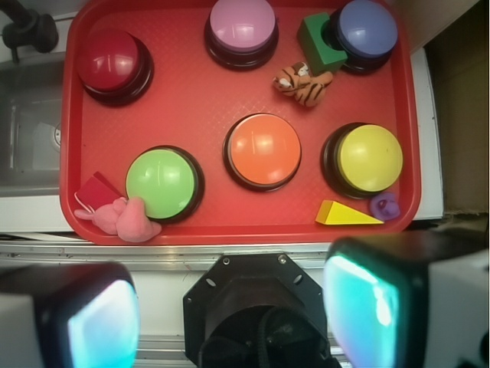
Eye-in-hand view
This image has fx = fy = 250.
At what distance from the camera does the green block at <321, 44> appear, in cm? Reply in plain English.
The scene depth at the green block at <321, 44> is 26.8 centimetres.
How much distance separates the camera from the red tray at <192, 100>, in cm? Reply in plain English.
From the look of it, the red tray at <192, 100> is 29.6 centimetres from the camera.
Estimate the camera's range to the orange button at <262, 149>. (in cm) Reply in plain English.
The estimated depth of the orange button at <262, 149> from the camera is 26.8 centimetres.
